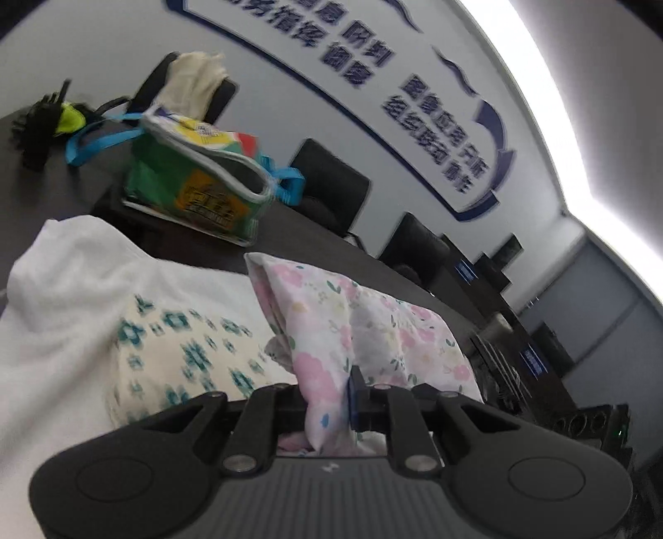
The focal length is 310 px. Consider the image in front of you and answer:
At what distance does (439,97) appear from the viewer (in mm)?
2248

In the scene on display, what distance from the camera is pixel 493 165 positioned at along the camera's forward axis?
2.874m

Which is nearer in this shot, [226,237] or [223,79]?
[226,237]

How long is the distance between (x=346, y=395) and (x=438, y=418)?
3.9 centimetres

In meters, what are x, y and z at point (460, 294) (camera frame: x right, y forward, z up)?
(1.242, 2.805, 0.044)

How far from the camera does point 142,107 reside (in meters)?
1.112

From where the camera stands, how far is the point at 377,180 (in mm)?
2751

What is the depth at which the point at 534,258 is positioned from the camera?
12.793 feet

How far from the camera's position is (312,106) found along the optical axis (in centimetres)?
212.8

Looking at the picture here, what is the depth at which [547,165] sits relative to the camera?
9.773ft

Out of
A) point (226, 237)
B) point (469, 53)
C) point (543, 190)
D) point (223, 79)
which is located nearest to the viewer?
point (226, 237)

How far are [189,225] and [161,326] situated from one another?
11.72 inches

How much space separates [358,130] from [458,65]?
3.940 feet

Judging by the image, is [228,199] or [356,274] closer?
[228,199]

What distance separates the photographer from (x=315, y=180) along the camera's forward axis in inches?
61.53

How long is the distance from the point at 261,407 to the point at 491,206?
3902 millimetres

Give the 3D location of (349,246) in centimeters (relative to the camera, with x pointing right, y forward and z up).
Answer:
(6.4, 110.1, 19.1)

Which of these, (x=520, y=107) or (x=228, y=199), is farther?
(x=520, y=107)

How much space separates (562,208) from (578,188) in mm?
570

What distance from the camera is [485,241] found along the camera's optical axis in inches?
143.22

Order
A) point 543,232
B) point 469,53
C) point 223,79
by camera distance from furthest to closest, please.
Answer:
point 543,232 > point 469,53 > point 223,79

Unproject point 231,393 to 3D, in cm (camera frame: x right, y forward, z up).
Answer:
(-10.0, 28.7, -9.3)

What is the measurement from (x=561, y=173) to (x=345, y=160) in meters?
2.947
